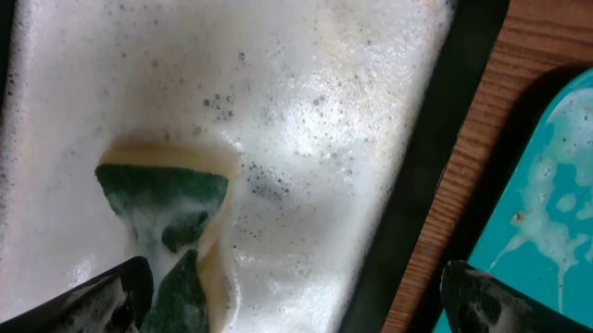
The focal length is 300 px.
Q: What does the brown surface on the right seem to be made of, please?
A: Wood or wood-look material
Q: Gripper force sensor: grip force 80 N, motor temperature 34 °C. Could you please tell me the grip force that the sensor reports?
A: The reported grip force is 80 N.
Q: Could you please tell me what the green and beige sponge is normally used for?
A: It is normally used for scrubbing surfaces clean.
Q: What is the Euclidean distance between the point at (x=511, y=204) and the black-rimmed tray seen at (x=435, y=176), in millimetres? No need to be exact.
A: 90
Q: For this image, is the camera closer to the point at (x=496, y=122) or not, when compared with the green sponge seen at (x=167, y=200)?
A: no
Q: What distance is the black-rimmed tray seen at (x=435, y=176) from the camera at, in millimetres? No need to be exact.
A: 130
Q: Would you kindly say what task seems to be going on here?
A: Something seems to be being washed with soapy water.
